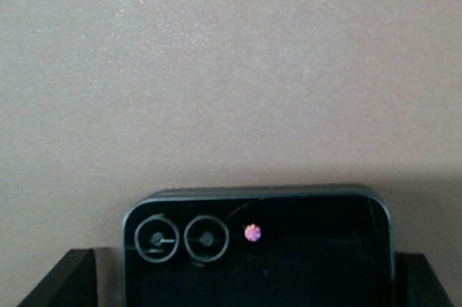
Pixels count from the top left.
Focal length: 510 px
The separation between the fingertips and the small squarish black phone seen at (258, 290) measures 3 cm.
